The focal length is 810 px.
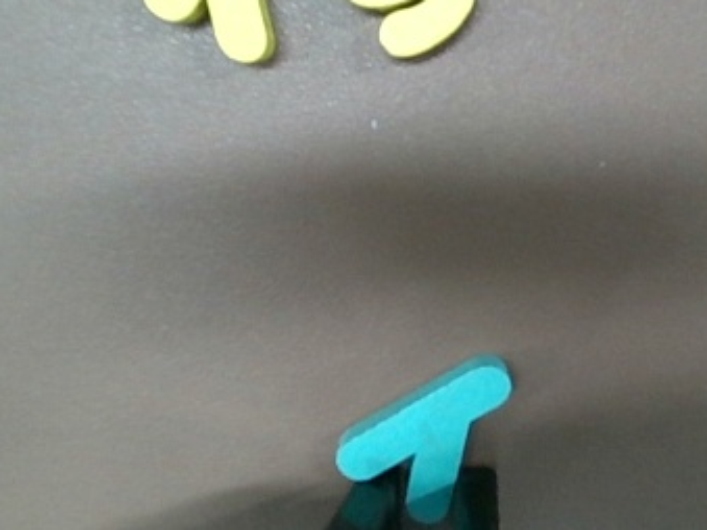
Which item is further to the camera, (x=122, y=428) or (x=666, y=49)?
(x=122, y=428)

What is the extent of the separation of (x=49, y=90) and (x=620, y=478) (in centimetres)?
12.8

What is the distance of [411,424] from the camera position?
14.9 cm

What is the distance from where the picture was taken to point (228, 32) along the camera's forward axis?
0.449ft

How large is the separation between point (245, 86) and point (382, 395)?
6.2cm

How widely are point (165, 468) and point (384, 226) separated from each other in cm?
6.2

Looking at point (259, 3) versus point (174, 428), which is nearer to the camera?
point (259, 3)

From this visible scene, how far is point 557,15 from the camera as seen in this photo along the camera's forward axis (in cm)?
13.8

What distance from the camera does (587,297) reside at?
0.486ft

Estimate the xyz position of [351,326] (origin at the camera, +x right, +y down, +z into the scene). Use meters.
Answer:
(0.000, 0.011, 0.152)

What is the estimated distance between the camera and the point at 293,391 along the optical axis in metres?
0.156

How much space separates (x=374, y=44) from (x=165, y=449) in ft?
0.278

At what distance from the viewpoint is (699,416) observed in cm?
15.1

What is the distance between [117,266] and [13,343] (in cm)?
2.4

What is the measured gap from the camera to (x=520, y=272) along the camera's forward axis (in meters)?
0.148

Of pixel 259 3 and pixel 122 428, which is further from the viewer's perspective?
pixel 122 428

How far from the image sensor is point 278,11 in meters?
0.142

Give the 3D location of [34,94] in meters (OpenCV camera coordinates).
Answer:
(-0.055, -0.030, 0.148)

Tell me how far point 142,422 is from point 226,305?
0.028 m

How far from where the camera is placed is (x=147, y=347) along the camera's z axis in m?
0.156

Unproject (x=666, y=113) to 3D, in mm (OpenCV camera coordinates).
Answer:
(57, -27, 140)
